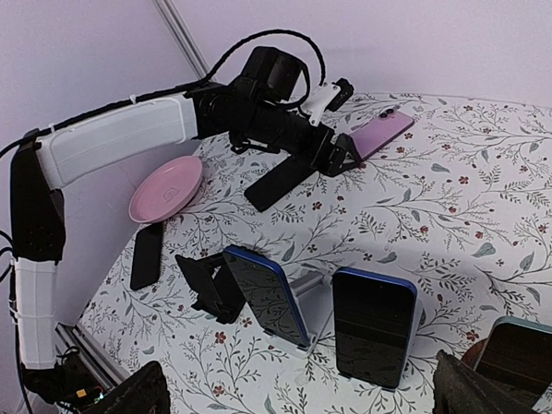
end effector tip to the white stand at pixel <312, 295> distance (meters): 0.310
the black phone stand at pixel <220, 299> forward separation from fingertips along the tool axis (meters): 0.247
side offset from the fingertips to the black phone stand at pixel <220, 299> (meters; positive means right): -0.099
